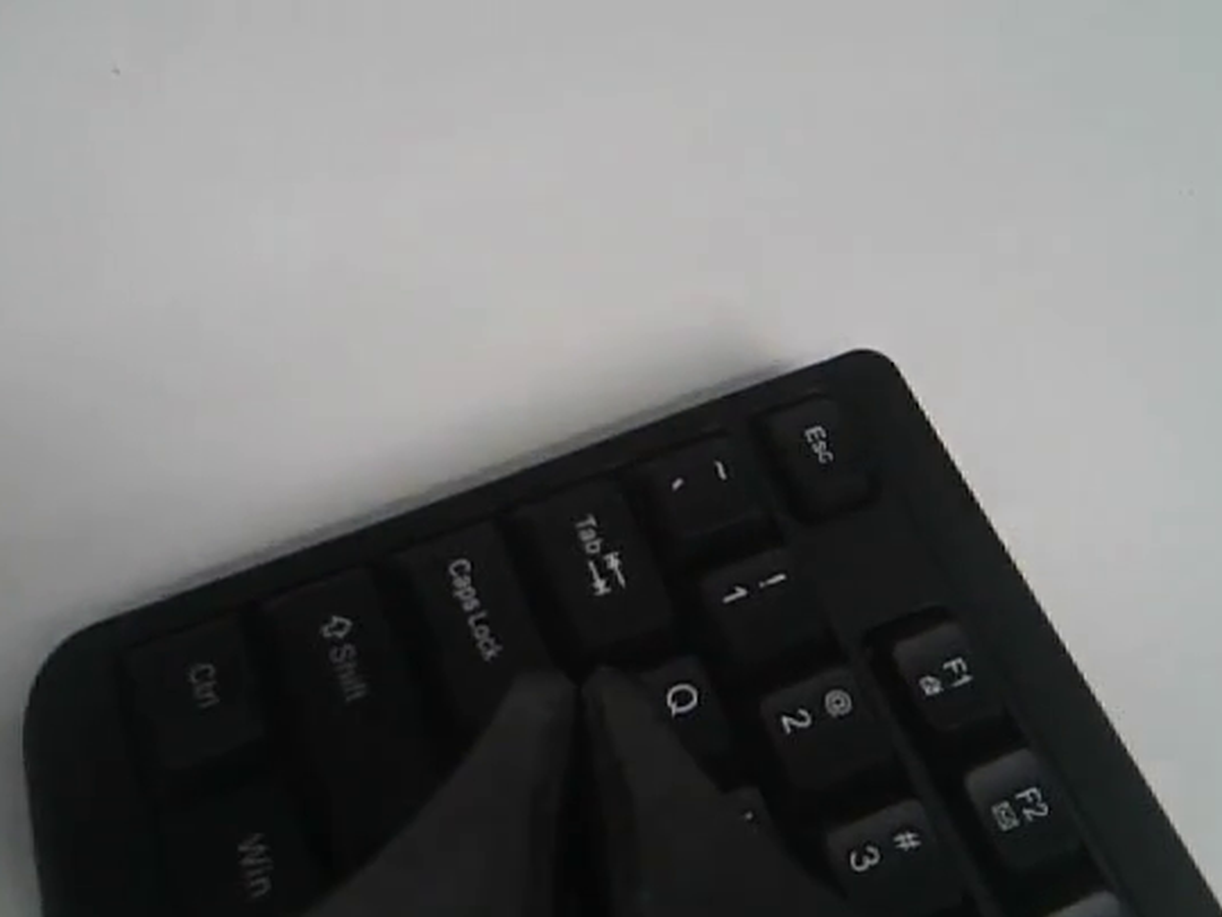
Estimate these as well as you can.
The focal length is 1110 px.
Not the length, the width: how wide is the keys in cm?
1.4
